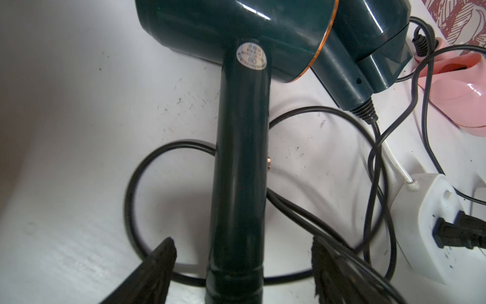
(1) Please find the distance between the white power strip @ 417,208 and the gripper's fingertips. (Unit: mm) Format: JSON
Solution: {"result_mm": 210}
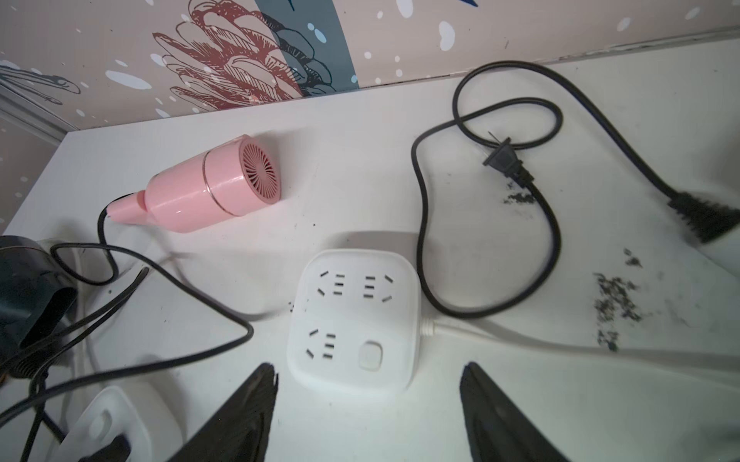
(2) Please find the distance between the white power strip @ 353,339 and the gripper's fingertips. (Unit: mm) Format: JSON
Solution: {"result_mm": 94}
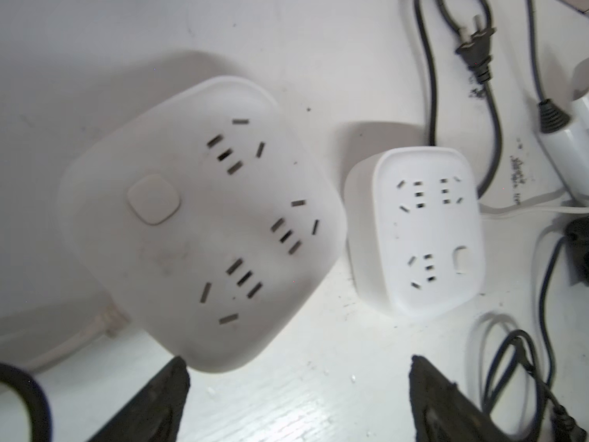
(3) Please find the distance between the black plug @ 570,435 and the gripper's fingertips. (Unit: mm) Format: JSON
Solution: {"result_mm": 336}
